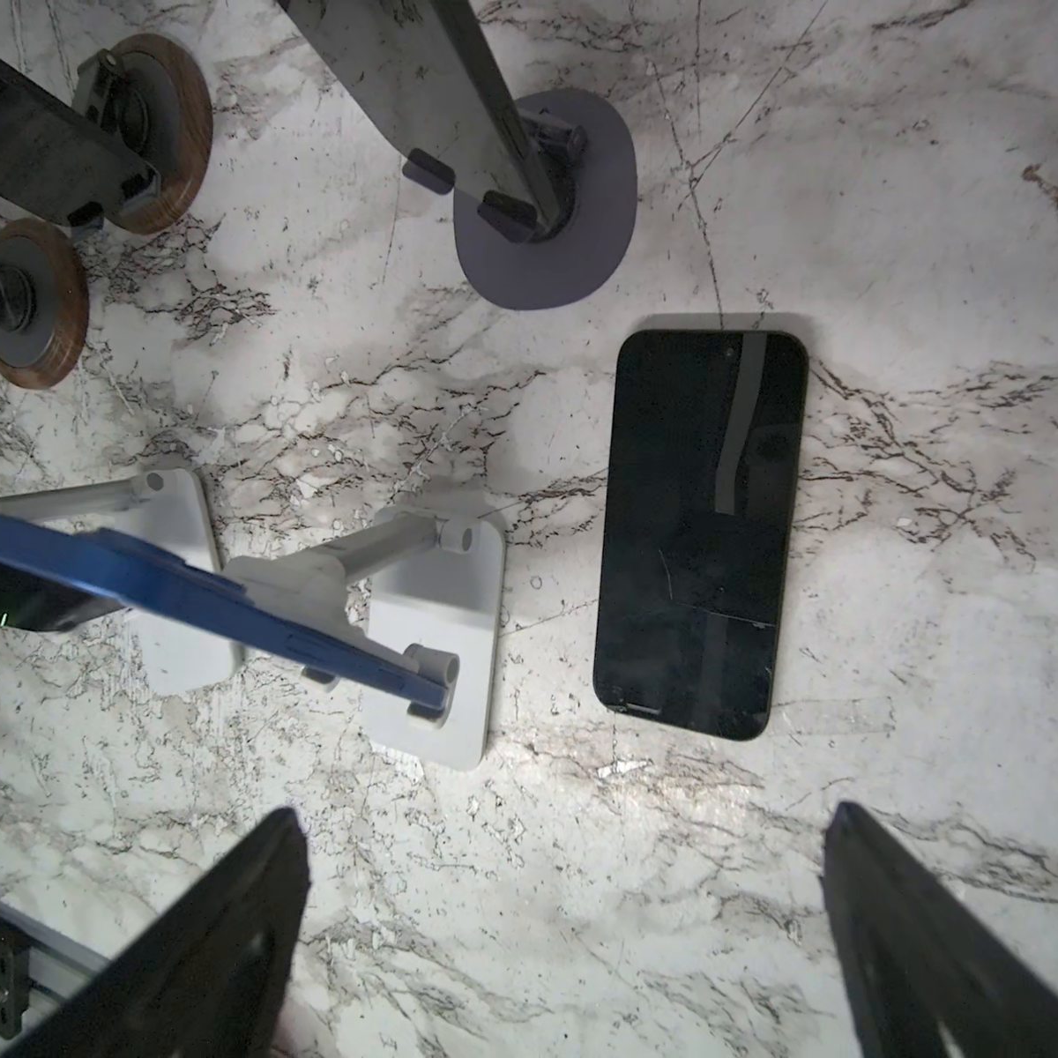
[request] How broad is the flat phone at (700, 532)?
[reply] 7.0 cm
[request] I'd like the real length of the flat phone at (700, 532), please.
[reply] 14.5 cm
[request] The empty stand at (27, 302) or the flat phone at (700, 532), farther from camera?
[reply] the empty stand
